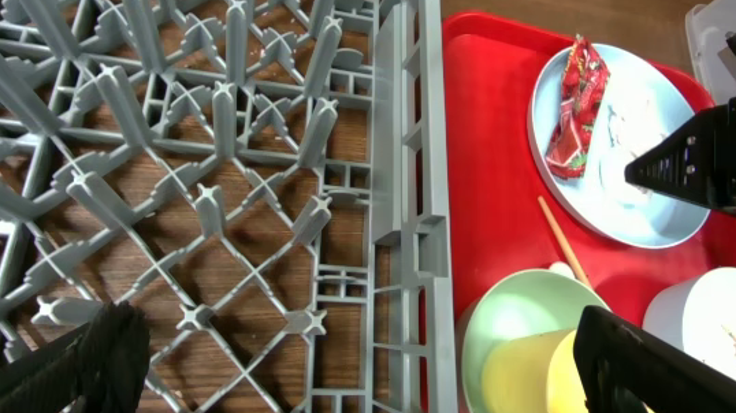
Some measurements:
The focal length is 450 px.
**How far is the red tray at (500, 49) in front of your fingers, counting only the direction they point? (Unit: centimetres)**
32.8

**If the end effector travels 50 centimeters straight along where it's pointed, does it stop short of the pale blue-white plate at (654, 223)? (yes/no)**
no

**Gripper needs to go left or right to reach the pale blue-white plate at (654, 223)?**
right

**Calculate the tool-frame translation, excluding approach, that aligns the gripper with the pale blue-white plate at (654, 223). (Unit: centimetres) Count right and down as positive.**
[24.4, 12.8]

